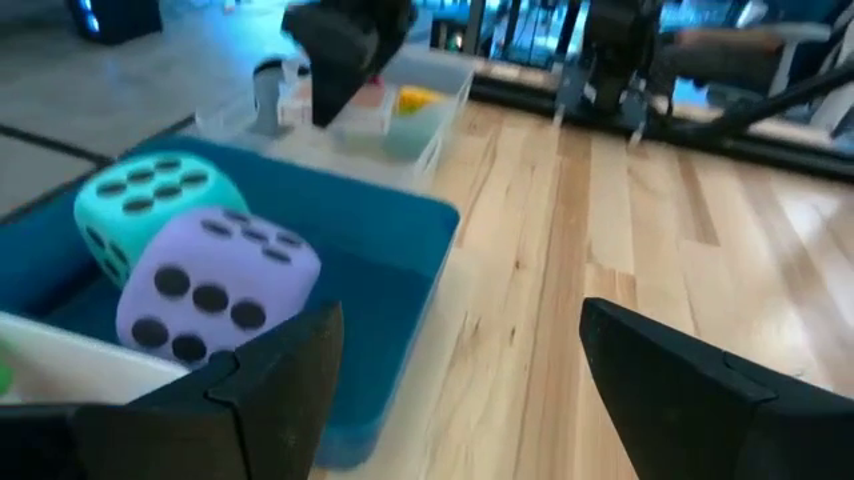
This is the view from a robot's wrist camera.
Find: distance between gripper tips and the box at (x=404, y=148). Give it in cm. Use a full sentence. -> The Euclidean distance from the gripper fingertips to the box at (x=404, y=148) is 37.2 centimeters.
